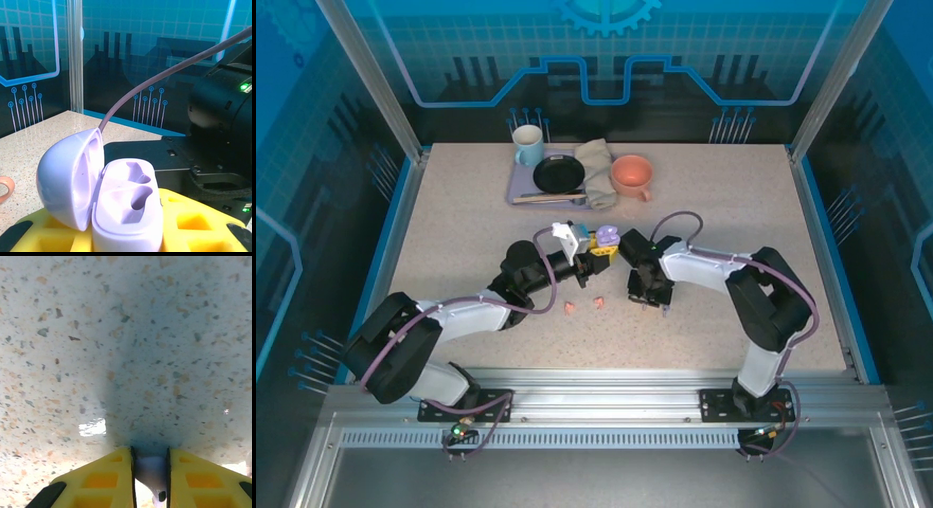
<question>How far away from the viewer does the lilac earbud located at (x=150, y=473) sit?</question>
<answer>About 3.3 inches.</answer>
